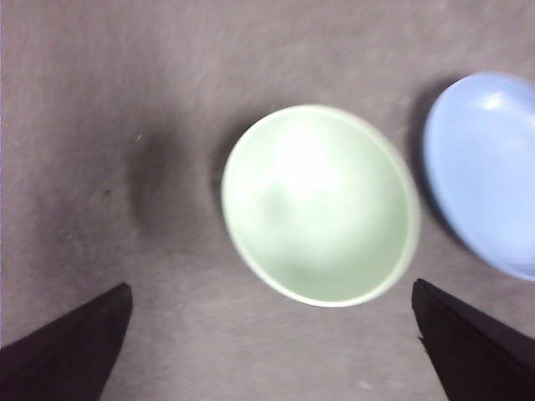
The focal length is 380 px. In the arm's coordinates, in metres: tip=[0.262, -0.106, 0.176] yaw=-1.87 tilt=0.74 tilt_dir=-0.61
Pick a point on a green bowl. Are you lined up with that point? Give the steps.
Green bowl: at (319, 205)
Spot straight below the gripper: (217, 315)
Gap right in the picture ≈ 0.079 m
Gap up in the picture ≈ 0.086 m
Picture right, in the arm's axes = (cos(yaw), sin(yaw)) = (cos(-1.87), sin(-1.87)) = (-0.295, -0.956)
Picture up, in the arm's axes = (-sin(yaw), cos(yaw)) = (0.956, -0.295)
Move = gap right × picture right + gap up × picture up = 0.079 × (-0.295, -0.956) + 0.086 × (0.956, -0.295) = (0.059, -0.101) m
Target = tip + move = (0.262, -0.106) + (0.059, -0.101) = (0.321, -0.207) m
Distance to move = √(0.059² + (-0.101)²) = 0.117 m
Lined up (within 0.02 m)? 0.117 ≥ 0.02, so no
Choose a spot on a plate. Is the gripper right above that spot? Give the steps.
Plate: at (484, 171)
Spot straight below the gripper: (217, 315)
Gap right in the picture ≈ 0.243 m
Gap up in the picture ≈ 0.131 m
Picture right, in the arm's axes = (cos(yaw), sin(yaw)) = (cos(-1.87), sin(-1.87)) = (-0.295, -0.956)
Picture up, in the arm's axes = (-sin(yaw), cos(yaw)) = (0.956, -0.295)
Move = gap right × picture right + gap up × picture up = 0.243 × (-0.295, -0.956) + 0.131 × (0.956, -0.295) = (0.054, -0.271) m
Target = tip + move = (0.262, -0.106) + (0.054, -0.271) = (0.316, -0.377) m
Distance to move = √(0.054² + (-0.271)²) = 0.276 m
Lined up (within 0.02 m)? 0.276 ≥ 0.02, so no
